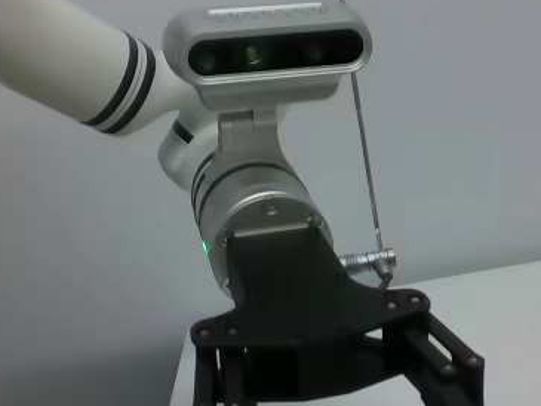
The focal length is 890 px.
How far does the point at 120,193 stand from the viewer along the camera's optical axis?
830mm

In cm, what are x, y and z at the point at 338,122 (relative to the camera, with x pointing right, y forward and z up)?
(6.3, 82.2, 7.5)

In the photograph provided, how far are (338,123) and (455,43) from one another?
0.128 m

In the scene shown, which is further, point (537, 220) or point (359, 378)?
point (537, 220)

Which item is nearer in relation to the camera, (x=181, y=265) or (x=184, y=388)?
(x=184, y=388)

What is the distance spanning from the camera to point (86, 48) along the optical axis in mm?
507

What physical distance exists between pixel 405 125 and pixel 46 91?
398 mm

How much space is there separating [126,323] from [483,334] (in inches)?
13.49

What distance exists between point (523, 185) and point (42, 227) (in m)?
0.447

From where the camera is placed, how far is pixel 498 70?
0.808 meters

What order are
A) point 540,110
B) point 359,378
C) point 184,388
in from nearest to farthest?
point 359,378, point 184,388, point 540,110

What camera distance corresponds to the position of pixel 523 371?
2.004 ft

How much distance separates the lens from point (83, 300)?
84.9 cm

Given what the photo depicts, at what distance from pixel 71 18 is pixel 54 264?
15.19 inches

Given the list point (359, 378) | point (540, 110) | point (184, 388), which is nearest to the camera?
point (359, 378)

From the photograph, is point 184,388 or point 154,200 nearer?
point 184,388

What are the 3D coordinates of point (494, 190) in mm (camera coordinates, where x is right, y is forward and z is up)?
(209, 830, 12)

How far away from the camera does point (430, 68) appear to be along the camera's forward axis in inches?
31.83

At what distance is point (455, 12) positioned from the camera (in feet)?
2.620

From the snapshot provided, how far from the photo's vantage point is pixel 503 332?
68.3cm

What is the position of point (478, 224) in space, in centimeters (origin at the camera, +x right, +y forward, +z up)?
(19.5, 83.6, -2.0)

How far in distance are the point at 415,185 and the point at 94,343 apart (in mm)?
336

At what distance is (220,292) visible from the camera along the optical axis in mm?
848
